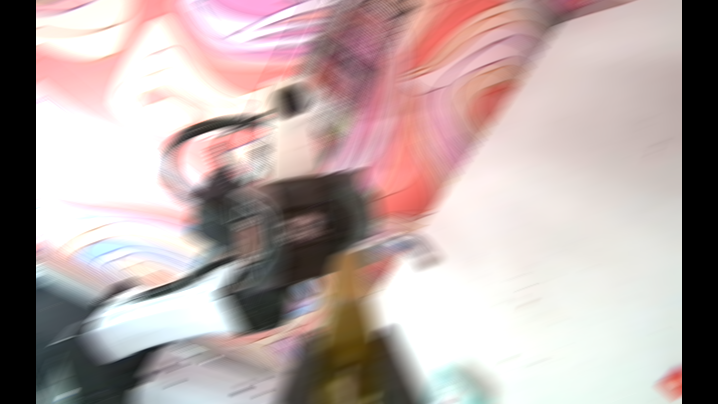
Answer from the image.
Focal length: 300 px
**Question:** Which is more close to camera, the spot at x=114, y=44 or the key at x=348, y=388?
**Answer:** the key at x=348, y=388

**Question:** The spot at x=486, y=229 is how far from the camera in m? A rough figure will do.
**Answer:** 0.48 m

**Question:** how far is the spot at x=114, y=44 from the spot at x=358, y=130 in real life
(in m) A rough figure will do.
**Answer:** 0.51 m

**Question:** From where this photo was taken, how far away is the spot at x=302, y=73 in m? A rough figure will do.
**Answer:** 0.57 m

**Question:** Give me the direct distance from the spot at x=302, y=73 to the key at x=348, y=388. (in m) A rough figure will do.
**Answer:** 0.58 m

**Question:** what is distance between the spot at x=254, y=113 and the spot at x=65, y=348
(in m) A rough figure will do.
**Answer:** 0.45 m

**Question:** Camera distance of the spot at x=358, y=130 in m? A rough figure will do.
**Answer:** 0.65 m

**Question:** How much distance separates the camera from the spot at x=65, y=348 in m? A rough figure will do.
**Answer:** 0.32 m

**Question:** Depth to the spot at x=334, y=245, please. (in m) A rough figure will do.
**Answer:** 0.22 m

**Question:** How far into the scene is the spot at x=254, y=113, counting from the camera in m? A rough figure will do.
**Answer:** 0.61 m

